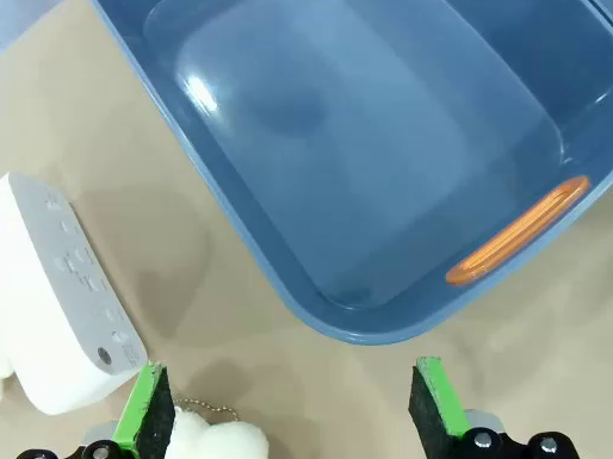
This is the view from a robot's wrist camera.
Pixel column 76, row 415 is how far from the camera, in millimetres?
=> 244 millimetres
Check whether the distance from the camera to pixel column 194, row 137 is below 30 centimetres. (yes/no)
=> yes
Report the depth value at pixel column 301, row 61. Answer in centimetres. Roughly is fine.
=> 27 centimetres
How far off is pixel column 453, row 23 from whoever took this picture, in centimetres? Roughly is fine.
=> 27 centimetres
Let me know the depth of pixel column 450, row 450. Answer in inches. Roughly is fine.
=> 4 inches
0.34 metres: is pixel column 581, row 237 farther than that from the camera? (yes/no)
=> no
